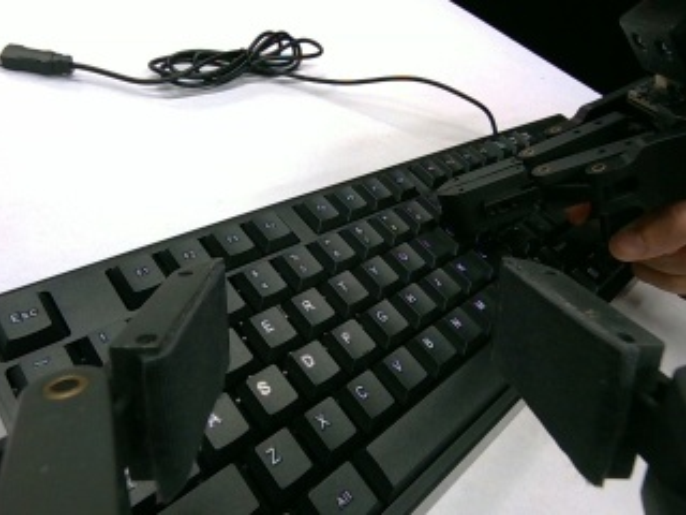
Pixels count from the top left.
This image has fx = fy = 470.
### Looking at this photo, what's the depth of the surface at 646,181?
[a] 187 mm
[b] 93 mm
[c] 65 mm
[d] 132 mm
a

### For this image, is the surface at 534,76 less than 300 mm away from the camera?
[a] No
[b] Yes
a

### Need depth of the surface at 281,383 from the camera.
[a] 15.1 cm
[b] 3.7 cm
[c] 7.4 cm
a

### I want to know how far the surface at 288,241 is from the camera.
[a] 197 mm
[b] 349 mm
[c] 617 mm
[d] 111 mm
a

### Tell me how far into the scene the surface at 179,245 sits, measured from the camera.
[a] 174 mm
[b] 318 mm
a

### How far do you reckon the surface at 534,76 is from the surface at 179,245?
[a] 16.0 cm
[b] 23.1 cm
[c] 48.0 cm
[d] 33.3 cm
c

